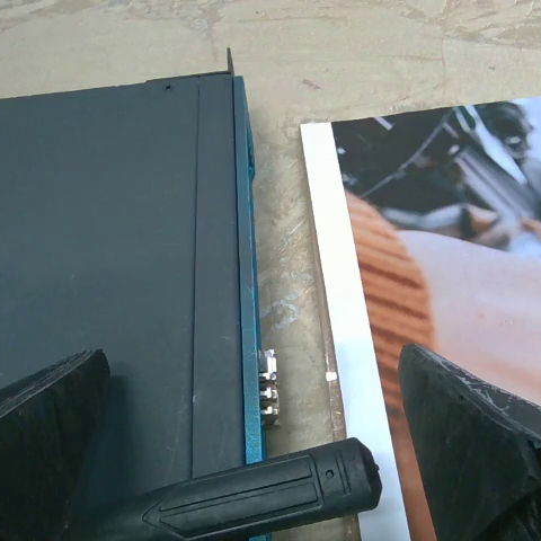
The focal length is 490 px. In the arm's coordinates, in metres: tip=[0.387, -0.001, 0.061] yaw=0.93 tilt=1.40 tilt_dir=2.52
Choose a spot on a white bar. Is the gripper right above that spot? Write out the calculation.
White bar: at (364, 411)
Spot straight below the gripper: (254, 364)
Error right in the image ≈ 0.036 m
Error up in the image ≈ -0.004 m
Image right, in the arm's axes = (cos(yaw), sin(yaw)) = (cos(0.93), sin(0.93)) = (0.598, 0.802)
Image up, in the arm's axes = (-sin(yaw), cos(yaw)) = (-0.802, 0.598)
Move = error right × image right + error up × image up = 0.036 × (0.598, 0.802) + (-0.004) × (-0.802, 0.598) = (0.025, 0.026) m
New position = tip + move = (0.387, -0.001) + (0.025, 0.026) = (0.412, 0.025) m
Length of the move = √(0.025² + 0.026²) = 0.036 m
Lined up (within 0.02 m)? 0.036 ≥ 0.02, so no
